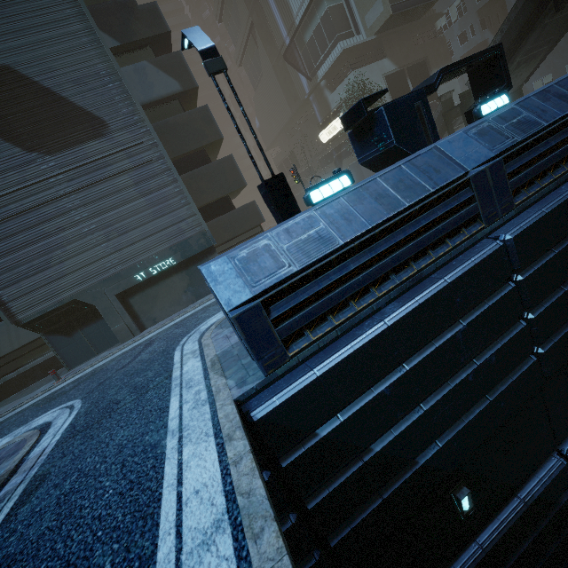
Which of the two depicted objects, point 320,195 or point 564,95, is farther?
point 564,95

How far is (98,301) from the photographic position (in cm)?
1303

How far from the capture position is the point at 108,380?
8922 millimetres

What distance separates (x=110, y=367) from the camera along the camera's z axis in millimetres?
10359

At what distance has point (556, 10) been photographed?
1272cm

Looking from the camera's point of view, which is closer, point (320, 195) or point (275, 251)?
point (275, 251)

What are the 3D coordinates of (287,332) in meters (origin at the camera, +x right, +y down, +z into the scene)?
(0.07, 0.80, 4.71)

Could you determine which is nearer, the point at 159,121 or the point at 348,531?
the point at 348,531

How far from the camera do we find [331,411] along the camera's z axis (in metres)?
4.60

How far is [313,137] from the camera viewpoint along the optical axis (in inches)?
1383

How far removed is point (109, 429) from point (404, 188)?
7.51 m

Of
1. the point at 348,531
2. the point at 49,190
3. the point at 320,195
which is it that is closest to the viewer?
the point at 348,531

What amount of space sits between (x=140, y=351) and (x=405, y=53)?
3405 centimetres

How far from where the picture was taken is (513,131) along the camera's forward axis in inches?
253

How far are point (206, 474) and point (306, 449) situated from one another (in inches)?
70.7

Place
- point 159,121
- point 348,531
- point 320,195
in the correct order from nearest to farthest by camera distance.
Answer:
point 348,531, point 320,195, point 159,121

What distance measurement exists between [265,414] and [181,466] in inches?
49.4

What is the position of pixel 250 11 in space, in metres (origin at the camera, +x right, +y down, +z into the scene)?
(-3.89, -31.76, 33.16)

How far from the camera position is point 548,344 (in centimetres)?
642

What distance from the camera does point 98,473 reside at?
4.33 m

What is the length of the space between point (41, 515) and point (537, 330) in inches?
375

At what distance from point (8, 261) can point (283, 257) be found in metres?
13.4

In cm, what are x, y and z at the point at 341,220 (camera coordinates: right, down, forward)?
(106, -117, 525)
